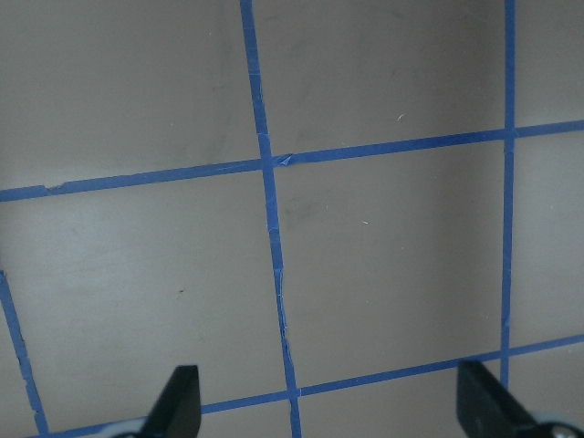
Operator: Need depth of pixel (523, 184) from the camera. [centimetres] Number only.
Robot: 41.8
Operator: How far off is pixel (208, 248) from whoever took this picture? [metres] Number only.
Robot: 0.386
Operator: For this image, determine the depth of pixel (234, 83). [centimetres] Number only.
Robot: 35.8
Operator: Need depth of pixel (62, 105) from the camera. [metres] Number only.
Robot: 0.342
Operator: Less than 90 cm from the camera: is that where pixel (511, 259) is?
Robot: yep
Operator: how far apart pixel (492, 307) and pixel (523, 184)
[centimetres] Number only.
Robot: 13.0
